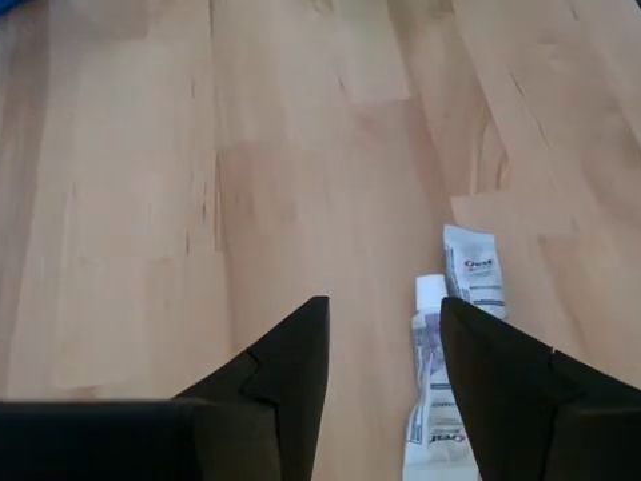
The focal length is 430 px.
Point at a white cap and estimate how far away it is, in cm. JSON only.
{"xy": [432, 291], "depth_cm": 22.2}
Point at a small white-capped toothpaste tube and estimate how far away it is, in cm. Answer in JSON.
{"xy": [473, 269], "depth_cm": 23.1}
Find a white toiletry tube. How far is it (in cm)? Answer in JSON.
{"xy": [438, 452], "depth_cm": 20.8}
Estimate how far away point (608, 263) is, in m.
0.253
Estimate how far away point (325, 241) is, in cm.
25.3
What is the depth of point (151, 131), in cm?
28.0
